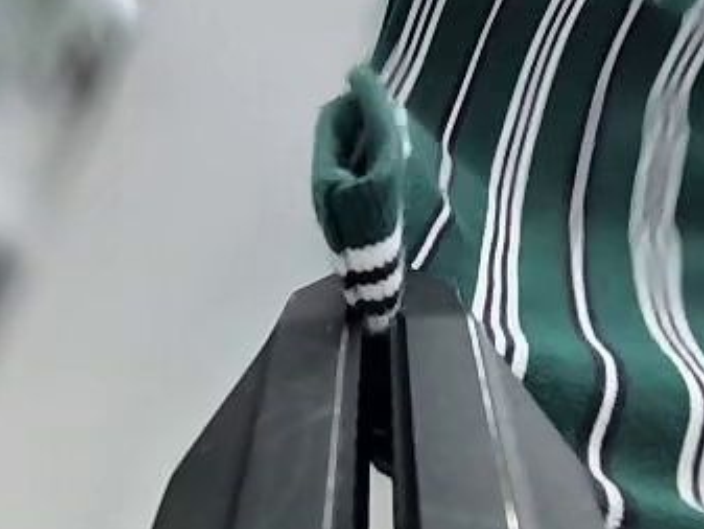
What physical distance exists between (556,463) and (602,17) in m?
0.182

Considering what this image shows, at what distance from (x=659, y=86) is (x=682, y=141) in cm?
2.1

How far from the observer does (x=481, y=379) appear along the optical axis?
6.6cm

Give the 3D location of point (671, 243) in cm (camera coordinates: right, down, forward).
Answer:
(8.9, -0.6, 17.2)

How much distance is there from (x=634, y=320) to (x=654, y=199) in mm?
40

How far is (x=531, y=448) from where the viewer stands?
60mm

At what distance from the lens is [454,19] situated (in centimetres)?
19.8

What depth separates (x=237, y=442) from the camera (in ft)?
0.208

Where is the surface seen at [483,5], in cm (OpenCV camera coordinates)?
(4.2, -8.3, 19.9)

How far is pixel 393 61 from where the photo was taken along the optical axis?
19.5 centimetres

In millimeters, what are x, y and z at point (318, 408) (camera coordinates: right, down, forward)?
(-3, 15, 65)

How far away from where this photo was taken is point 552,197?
17.6 centimetres

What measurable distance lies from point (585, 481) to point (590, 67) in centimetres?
16.7

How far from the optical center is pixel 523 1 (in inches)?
7.84

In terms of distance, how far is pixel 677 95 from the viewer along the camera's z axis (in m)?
0.195

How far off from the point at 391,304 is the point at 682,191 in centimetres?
14.2

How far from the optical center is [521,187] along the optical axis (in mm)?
177
